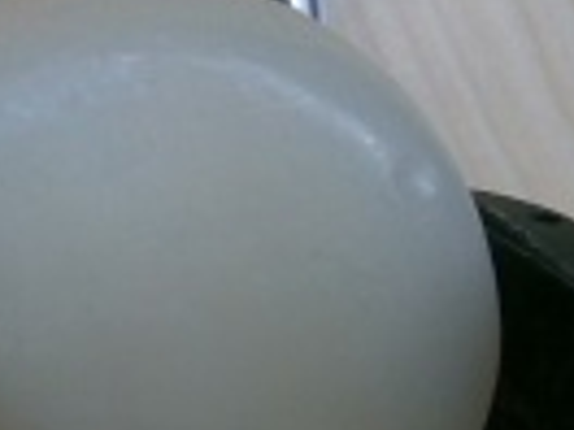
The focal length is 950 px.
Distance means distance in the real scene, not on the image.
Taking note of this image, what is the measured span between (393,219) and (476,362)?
0.017 metres

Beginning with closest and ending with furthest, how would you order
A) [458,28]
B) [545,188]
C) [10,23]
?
[10,23], [458,28], [545,188]

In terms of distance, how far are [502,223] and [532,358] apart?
0.013 m

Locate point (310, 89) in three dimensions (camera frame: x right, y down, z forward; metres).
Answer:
(0.002, -0.010, 0.076)

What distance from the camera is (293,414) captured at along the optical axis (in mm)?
83

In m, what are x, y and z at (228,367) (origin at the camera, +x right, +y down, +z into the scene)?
(-0.005, 0.012, 0.080)

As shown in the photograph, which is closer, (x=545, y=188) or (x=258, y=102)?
(x=258, y=102)

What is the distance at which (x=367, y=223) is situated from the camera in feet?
0.262

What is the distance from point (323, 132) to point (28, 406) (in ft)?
0.107

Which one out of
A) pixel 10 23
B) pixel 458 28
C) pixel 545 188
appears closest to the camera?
pixel 10 23

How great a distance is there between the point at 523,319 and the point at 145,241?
3.7 centimetres

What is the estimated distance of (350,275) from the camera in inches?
3.18

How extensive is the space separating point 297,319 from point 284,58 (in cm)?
2.1

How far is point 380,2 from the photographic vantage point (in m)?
0.225

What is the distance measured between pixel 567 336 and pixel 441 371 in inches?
0.41

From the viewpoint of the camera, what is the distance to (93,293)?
0.075m

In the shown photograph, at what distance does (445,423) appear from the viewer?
0.089 m

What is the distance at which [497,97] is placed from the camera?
0.794 feet

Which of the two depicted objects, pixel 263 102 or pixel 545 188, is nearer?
pixel 263 102

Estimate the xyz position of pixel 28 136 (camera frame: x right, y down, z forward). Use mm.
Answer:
(-20, -6, 70)

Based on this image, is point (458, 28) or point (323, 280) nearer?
point (323, 280)

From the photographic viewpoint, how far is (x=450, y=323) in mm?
86

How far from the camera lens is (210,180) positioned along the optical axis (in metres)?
0.075
